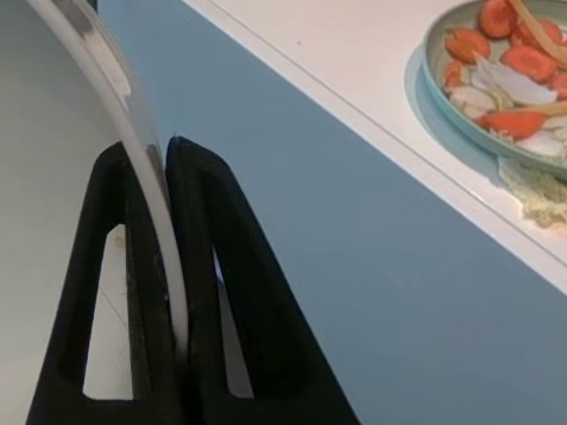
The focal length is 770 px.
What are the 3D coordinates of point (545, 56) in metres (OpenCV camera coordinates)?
(0.186, -0.116, 0.623)

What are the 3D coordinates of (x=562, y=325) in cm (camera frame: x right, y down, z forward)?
(15.9, 6.7, 51.0)

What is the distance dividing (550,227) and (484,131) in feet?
0.24

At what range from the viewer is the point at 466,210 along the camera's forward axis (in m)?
0.53

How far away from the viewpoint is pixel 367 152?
0.56 metres

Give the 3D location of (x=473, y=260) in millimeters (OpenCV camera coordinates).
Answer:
(117, 31, 538)

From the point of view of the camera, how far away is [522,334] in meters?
0.54

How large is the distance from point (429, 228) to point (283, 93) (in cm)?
14.7

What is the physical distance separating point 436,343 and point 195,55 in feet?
0.98

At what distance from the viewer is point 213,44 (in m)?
0.63

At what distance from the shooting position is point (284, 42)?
0.62 meters

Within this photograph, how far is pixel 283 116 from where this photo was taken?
24.11 inches

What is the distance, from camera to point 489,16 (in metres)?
0.63

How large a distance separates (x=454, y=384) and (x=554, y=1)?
303 mm

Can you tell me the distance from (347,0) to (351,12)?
0.057 ft

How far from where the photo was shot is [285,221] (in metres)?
0.68

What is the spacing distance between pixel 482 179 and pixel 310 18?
0.19 m

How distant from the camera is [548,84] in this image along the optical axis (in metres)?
0.61
